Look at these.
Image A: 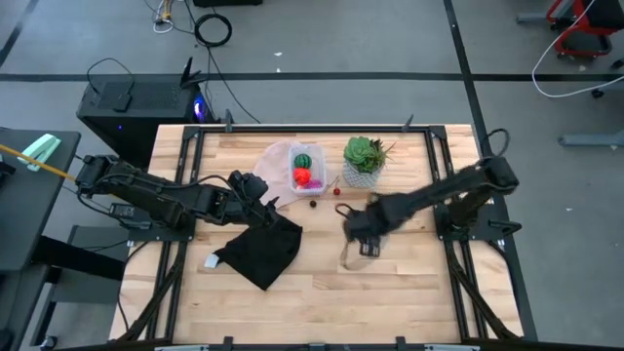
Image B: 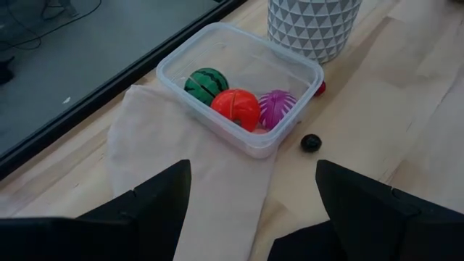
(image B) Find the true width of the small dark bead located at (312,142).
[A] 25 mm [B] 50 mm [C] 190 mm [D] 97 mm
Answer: [A] 25 mm
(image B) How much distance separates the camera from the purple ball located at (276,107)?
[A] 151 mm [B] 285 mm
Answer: [B] 285 mm
